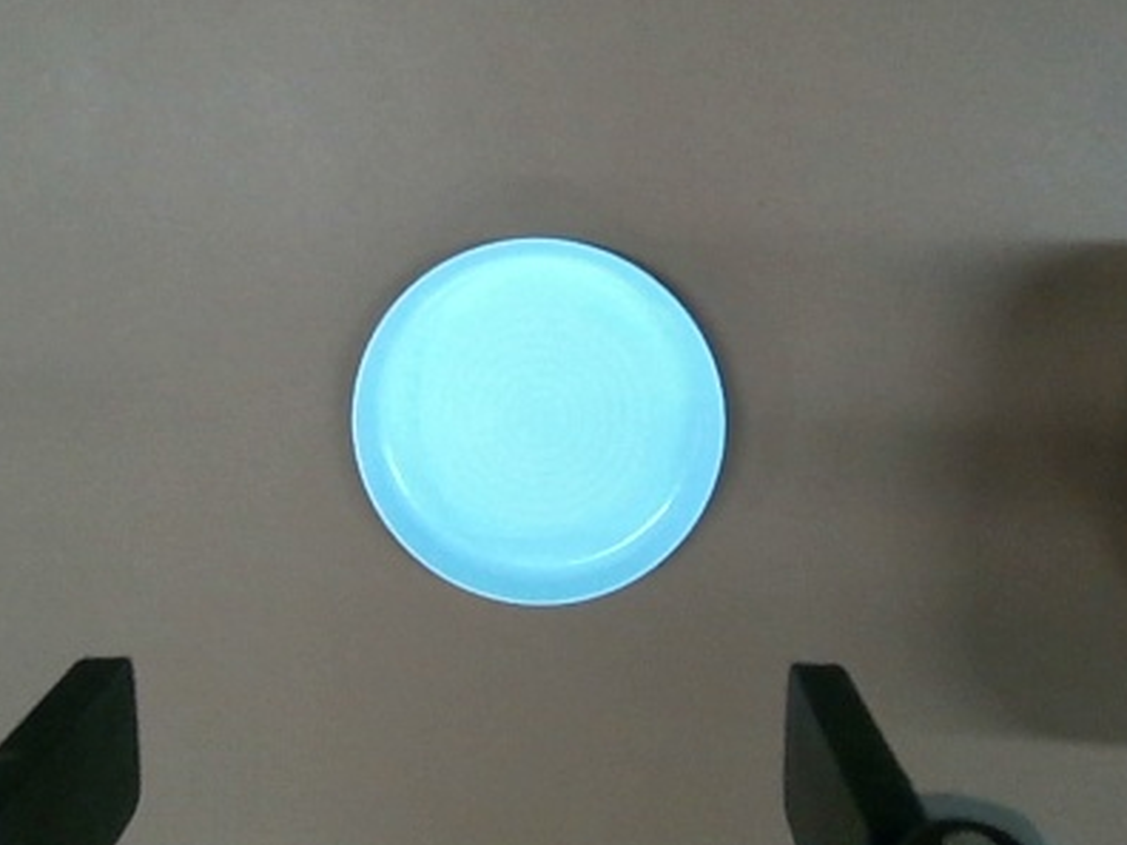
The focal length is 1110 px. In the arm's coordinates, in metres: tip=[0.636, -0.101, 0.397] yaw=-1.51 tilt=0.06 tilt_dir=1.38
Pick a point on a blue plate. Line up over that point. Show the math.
Blue plate: pixel (539, 419)
Where the gripper would land: (559, 373)
Error right in the image: about -0.010 m
Error up in the image: about -0.023 m
Image right, in the arm's axes = (cos(yaw), sin(yaw)) = (cos(-1.51), sin(-1.51)) = (0.061, -0.998)
Image up, in the arm's axes = (-sin(yaw), cos(yaw)) = (0.998, 0.061)
Move = error right * image right + error up * image up = -0.010 * (0.061, -0.998) + (-0.023) * (0.998, 0.061) = (-0.024, 0.009) m
New position = tip + move = (0.636, -0.101) + (-0.024, 0.009) = (0.612, -0.092) m
Length of the move = sqrt((-0.024)^2 + 0.009^2) = 0.026 m
Lined up before the move (within 0.02 m)? 0.026 >= 0.02, so no
